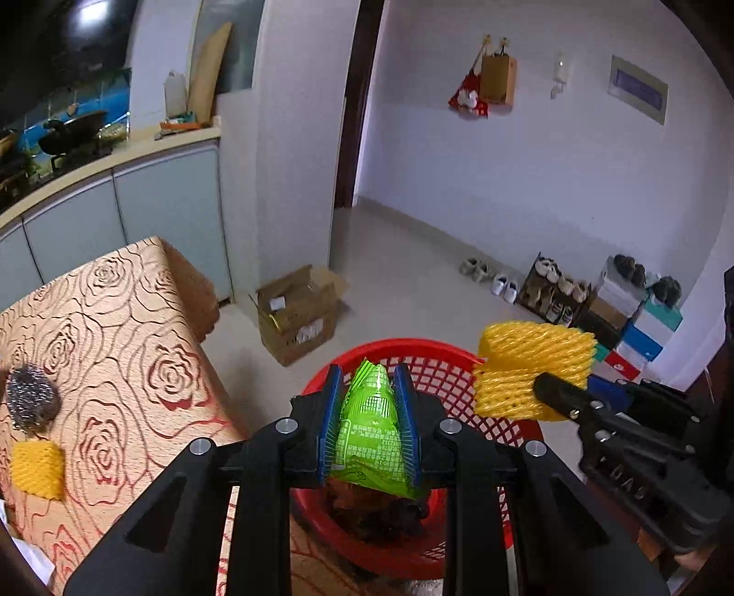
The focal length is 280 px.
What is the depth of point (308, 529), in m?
0.12
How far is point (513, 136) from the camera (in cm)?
130.7
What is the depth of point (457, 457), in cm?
6.3
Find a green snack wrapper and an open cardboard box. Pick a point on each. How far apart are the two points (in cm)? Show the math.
Green snack wrapper: at (371, 426), depth ≈ 9.0 cm
Open cardboard box: at (298, 311), depth ≈ 92.7 cm
Offset in the image plane ≈ 23.0 cm
Depth offset = 92.7 - 9.0 = 83.7 cm
Straight-line distance = √(offset in the image plane² + depth offset²) = √(23.0² + 83.7²) = 86.8 cm
